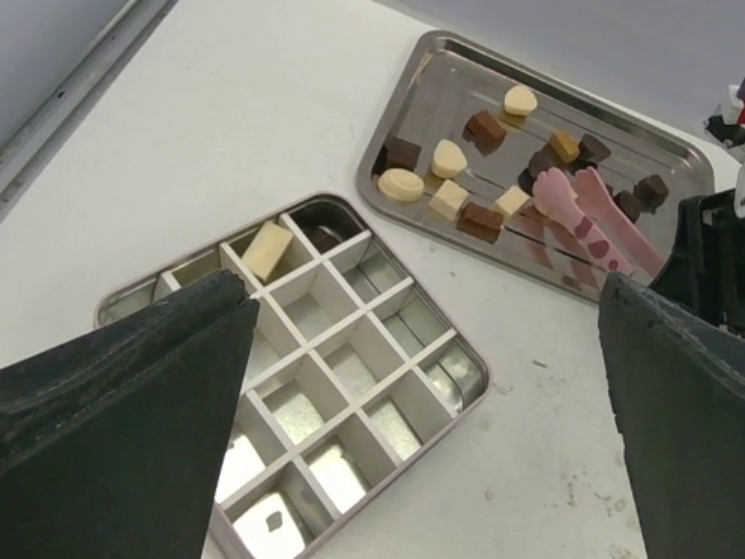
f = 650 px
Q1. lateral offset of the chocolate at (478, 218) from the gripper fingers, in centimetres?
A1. right by 3.4 cm

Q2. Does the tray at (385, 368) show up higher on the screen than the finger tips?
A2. no

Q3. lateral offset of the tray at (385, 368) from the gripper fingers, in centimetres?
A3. left by 3.3 cm

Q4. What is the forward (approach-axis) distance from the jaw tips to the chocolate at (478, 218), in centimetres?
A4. roughly 26.2 cm

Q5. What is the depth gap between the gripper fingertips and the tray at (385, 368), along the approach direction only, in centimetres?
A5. roughly 10.7 cm

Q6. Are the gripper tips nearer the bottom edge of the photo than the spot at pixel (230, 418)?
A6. no

